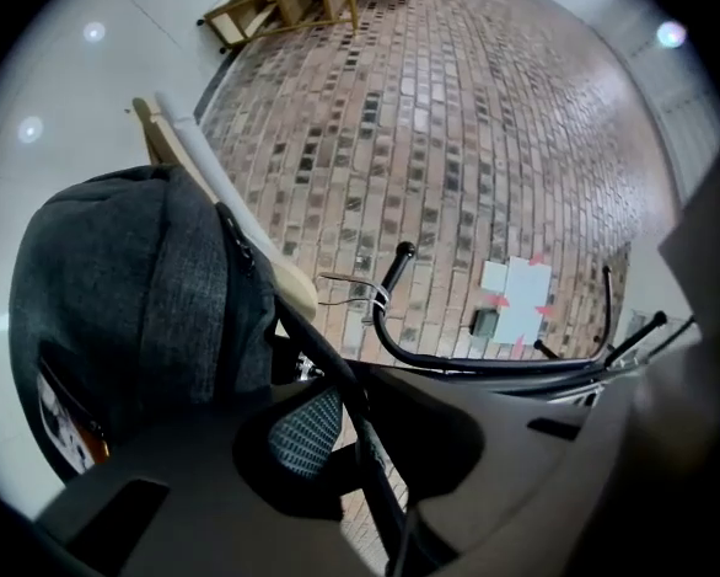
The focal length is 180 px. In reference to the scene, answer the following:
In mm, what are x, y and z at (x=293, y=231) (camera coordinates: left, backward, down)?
(217, -566, -184)

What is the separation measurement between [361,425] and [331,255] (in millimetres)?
514

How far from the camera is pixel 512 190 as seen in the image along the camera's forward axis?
0.508 metres

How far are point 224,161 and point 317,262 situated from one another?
594mm

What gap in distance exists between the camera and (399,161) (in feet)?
1.718

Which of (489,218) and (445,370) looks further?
(489,218)

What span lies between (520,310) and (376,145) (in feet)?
2.487

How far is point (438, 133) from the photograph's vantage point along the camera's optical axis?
503 mm

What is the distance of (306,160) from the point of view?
0.538 m

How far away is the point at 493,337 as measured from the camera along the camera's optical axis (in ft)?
1.858

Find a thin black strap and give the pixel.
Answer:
(324,352)

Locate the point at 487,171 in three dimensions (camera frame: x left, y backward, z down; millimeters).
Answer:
(-444, -508, -400)

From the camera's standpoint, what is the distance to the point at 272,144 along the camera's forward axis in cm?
53.6

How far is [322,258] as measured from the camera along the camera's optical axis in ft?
1.871

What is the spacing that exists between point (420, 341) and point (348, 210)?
0.478 meters

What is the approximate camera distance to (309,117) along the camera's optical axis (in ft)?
1.700

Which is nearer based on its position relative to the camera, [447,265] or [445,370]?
[445,370]

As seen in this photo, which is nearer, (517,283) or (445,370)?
(445,370)
